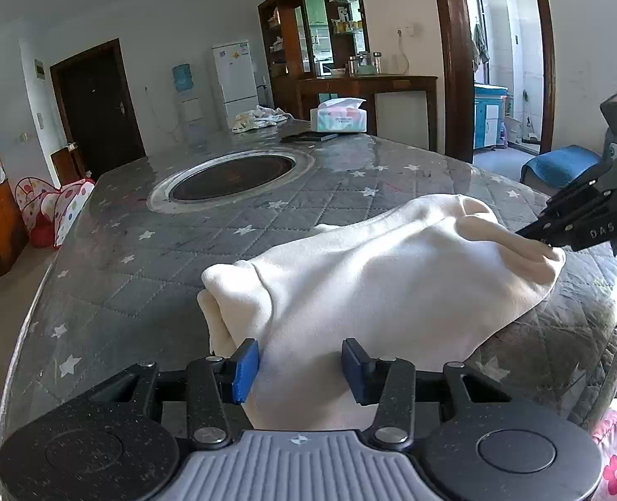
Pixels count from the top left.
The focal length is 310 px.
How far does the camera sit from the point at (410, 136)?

240.6 cm

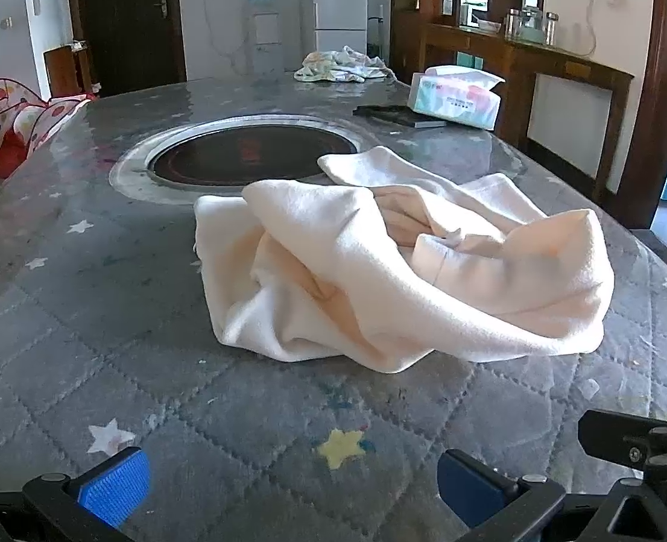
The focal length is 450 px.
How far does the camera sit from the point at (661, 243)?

185.9 cm

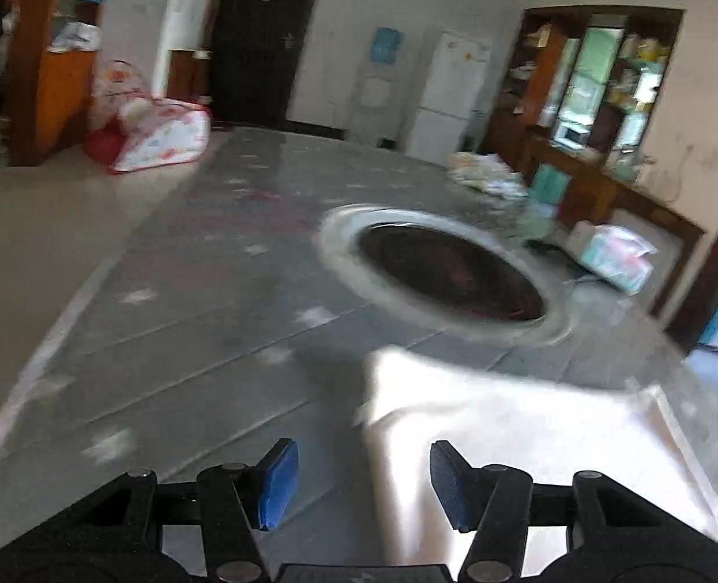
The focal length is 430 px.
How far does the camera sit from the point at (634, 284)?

58.3 cm

